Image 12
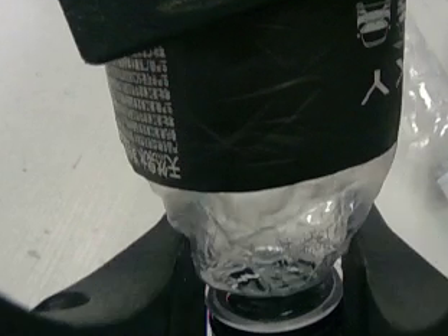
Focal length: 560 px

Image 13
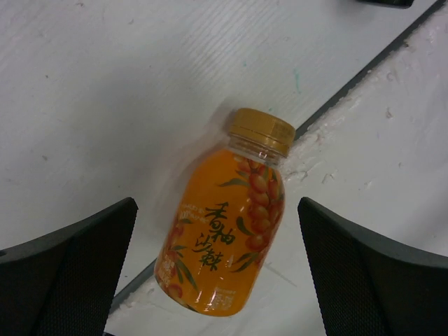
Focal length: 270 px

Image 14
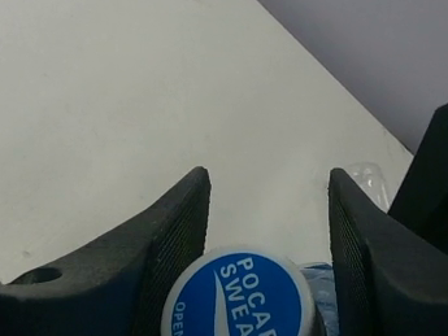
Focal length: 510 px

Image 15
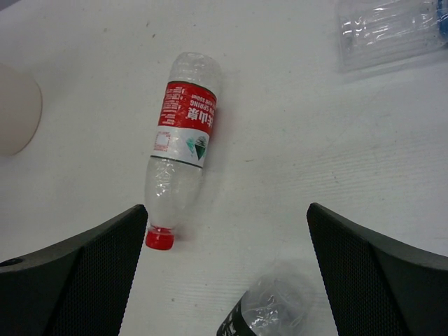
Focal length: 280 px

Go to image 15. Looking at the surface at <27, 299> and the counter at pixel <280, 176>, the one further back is the counter at pixel <280, 176>.
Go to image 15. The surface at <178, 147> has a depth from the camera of 29.5 cm.
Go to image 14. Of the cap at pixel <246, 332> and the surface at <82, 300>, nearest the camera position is the surface at <82, 300>.
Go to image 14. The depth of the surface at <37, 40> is 48.0 cm.
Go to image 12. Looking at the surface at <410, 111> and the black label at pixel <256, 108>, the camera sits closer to the black label at pixel <256, 108>.
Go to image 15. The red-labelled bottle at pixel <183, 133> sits 29.6 cm from the camera.
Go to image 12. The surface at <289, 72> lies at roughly 8.3 cm from the camera.
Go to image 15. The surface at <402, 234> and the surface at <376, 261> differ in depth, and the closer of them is the surface at <376, 261>.
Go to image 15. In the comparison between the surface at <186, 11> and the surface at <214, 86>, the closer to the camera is the surface at <214, 86>.
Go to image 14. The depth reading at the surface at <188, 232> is 12.1 cm.
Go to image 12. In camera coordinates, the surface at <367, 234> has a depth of 10.6 cm.
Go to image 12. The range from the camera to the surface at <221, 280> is 11.0 cm.
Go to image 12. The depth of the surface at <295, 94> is 8.5 cm.
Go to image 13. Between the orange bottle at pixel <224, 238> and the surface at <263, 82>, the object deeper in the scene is the surface at <263, 82>.
